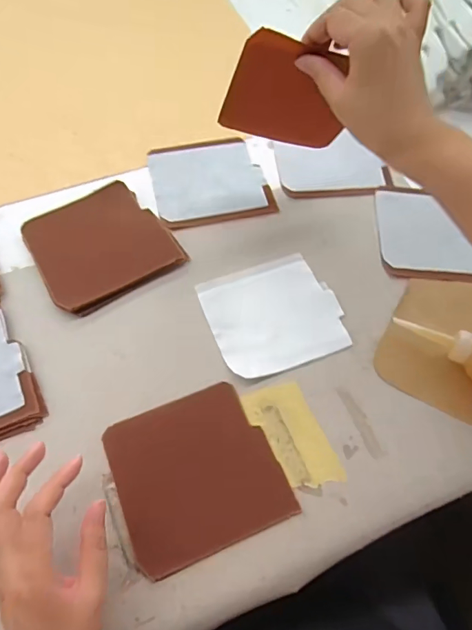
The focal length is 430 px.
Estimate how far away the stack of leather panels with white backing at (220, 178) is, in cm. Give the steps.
Opposite edges: (153, 191), (263, 173)
Real size ≈ 13.6 cm
Size in pixels = sqrt((263 - 153)^2 + (191 - 173)^2) = 111 px
Distance from the camera = focal length * real size / size in pixels = 430 * 13.6 / 111 = 52.7 cm
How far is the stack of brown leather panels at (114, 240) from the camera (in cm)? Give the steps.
Opposite edges: (46, 290), (168, 229)
Real size ≈ 14.8 cm
Size in pixels = sqrt((168 - 46)^2 + (290 - 229)^2) = 136 px
Distance from the camera = focal length * real size / size in pixels = 430 * 14.8 / 136 = 46.8 cm
